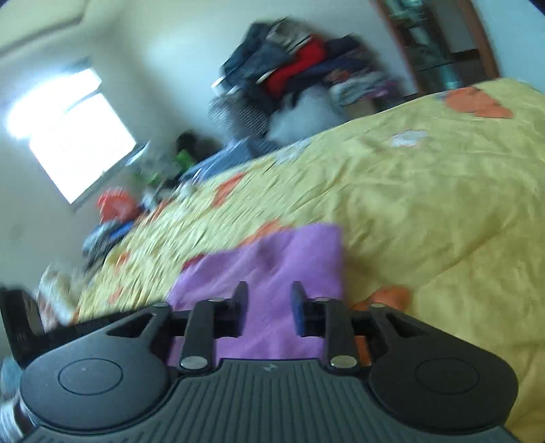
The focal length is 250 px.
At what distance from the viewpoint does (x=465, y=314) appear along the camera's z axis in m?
0.120

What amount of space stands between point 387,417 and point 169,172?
2654mm

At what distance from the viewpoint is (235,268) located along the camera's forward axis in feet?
0.975

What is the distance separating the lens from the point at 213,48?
199.8 centimetres

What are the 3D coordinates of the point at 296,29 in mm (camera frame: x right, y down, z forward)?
(202, -1514, 1490)

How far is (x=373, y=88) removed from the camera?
150.7 cm

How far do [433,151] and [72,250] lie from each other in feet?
8.171

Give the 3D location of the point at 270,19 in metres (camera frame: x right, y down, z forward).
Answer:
(0.000, -1.790, 1.638)

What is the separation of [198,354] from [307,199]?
0.316m

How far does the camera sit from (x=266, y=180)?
0.510 meters

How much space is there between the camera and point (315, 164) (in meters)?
0.431

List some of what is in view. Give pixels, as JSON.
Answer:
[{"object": "window", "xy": [75, 136]}]

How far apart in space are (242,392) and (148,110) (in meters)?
3.267

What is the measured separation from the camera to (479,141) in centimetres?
21.3

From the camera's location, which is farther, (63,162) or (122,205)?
(63,162)

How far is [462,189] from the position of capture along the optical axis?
7.56 inches

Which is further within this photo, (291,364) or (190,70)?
(190,70)

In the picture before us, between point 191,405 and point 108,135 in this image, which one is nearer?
point 191,405
